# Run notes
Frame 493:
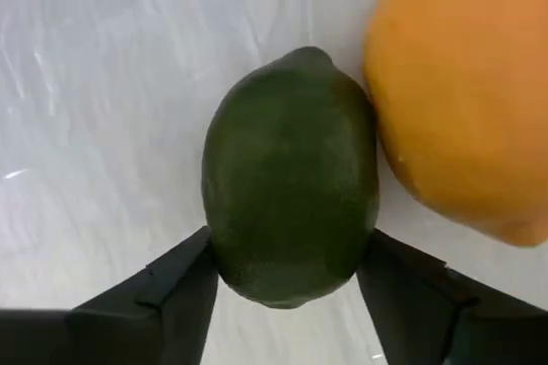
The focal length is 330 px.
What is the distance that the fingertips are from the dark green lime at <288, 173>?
3.7 cm.
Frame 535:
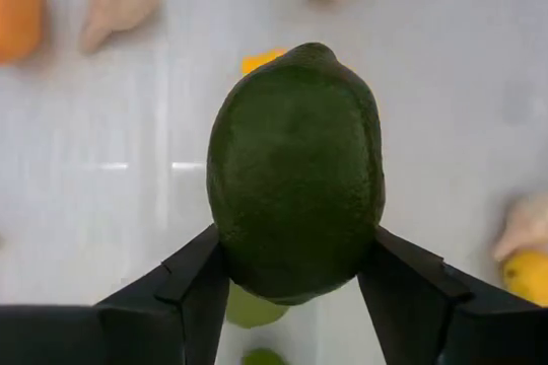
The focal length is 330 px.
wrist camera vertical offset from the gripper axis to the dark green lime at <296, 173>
2.9 cm up.
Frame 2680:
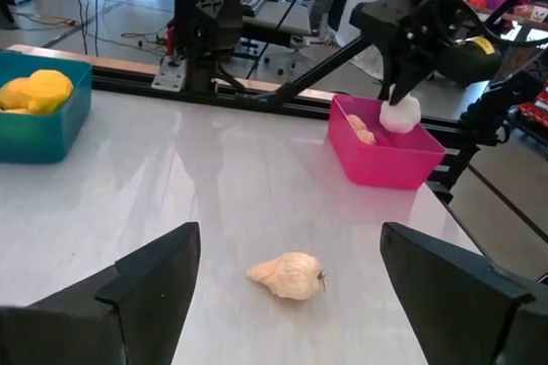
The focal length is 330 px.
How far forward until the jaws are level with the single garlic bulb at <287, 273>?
14.0 cm.
